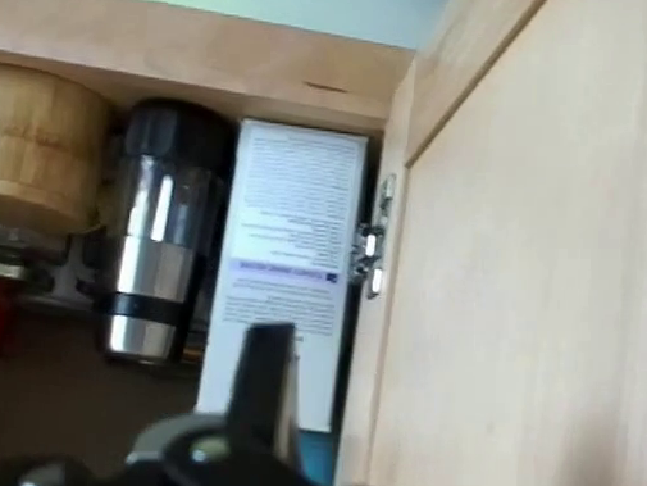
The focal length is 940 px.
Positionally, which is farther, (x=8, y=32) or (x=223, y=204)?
(x=223, y=204)

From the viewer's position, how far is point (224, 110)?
522 mm

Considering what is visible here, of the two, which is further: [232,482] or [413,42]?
[413,42]

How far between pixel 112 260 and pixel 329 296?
0.122m

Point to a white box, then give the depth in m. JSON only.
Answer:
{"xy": [288, 254], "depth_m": 0.513}

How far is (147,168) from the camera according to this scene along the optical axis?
20.66 inches

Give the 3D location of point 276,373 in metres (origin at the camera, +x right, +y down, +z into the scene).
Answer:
(-0.007, 0.019, 0.138)

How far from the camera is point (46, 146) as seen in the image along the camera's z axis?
0.519 metres

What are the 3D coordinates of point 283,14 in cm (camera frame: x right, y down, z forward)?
(-3.4, -20.0, 84.0)

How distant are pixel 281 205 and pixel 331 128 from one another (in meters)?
0.050

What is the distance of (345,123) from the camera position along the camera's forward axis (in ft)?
1.682

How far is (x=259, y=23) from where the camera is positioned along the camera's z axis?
1.656ft

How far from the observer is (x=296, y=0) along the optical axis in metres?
0.844

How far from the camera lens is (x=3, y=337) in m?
0.672

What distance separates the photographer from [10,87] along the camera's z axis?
1.685 ft

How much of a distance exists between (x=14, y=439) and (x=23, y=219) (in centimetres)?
21.0

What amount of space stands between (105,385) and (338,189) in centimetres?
27.8

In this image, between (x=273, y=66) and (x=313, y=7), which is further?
(x=313, y=7)
